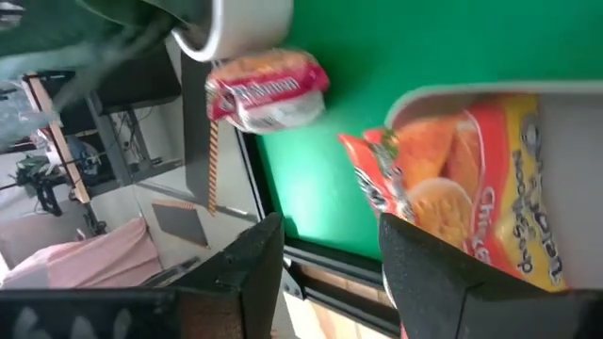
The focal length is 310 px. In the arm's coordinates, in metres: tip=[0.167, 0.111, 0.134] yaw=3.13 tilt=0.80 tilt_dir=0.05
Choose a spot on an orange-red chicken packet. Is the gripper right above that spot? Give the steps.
Orange-red chicken packet: at (452, 179)
Spot straight below the gripper: (385, 195)
Error right in the picture ~ 0.017 m
Error up in the picture ~ 0.004 m
Picture right, in the arm's axes = (cos(yaw), sin(yaw)) = (cos(3.13), sin(3.13)) = (-1.000, 0.012)
Picture up, in the arm's axes = (-sin(yaw), cos(yaw)) = (-0.012, -1.000)
Move = error right * picture right + error up * picture up = 0.017 * (-1.000, 0.012) + 0.004 * (-0.012, -1.000) = (-0.017, -0.004) m
Target = tip + move = (0.167, 0.111) + (-0.017, -0.004) = (0.150, 0.107) m
Distance to move = sqrt((-0.017)**2 + (-0.004)**2) = 0.017 m
Lined up (within 0.02 m)? 0.017 < 0.02, so yes
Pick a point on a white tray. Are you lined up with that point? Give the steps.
White tray: at (565, 104)
Spot straight below the gripper: (385, 195)
Error right in the picture ~ 0.041 m
Error up in the picture ~ 0.030 m
Picture right, in the arm's axes = (cos(yaw), sin(yaw)) = (cos(3.13), sin(3.13)) = (-1.000, 0.012)
Picture up, in the arm's axes = (-sin(yaw), cos(yaw)) = (-0.012, -1.000)
Move = error right * picture right + error up * picture up = 0.041 * (-1.000, 0.012) + 0.030 * (-0.012, -1.000) = (-0.041, -0.030) m
Target = tip + move = (0.167, 0.111) + (-0.041, -0.030) = (0.126, 0.081) m
Distance to move = sqrt((-0.041)**2 + (-0.030)**2) = 0.051 m
Lined up (within 0.02 m)? 0.051 >= 0.02, so no
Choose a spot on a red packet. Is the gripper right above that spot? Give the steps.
Red packet: at (266, 89)
Spot straight below the gripper: (385, 195)
Error right in the picture ~ -0.122 m
Error up in the picture ~ 0.031 m
Picture right, in the arm's axes = (cos(yaw), sin(yaw)) = (cos(3.13), sin(3.13)) = (-1.000, 0.012)
Picture up, in the arm's axes = (-sin(yaw), cos(yaw)) = (-0.012, -1.000)
Move = error right * picture right + error up * picture up = -0.122 * (-1.000, 0.012) + 0.031 * (-0.012, -1.000) = (0.122, -0.032) m
Target = tip + move = (0.167, 0.111) + (0.122, -0.032) = (0.289, 0.079) m
Distance to move = sqrt(0.122**2 + (-0.032)**2) = 0.126 m
Lined up (within 0.02 m)? 0.126 >= 0.02, so no
